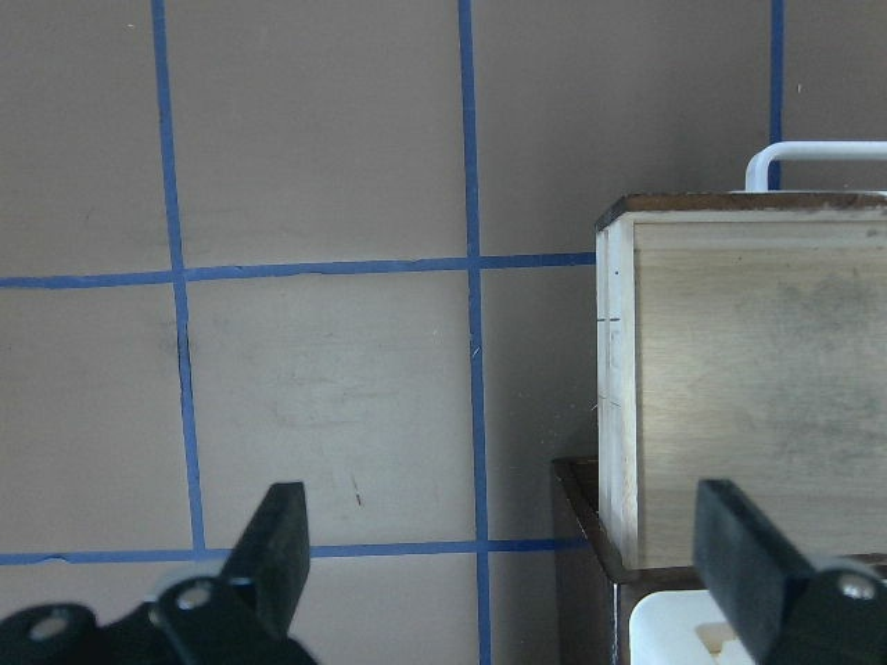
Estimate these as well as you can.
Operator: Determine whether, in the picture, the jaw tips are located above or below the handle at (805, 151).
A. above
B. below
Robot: B. below
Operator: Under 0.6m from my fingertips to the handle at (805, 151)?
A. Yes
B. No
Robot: A. Yes
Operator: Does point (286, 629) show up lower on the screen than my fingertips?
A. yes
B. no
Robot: A. yes
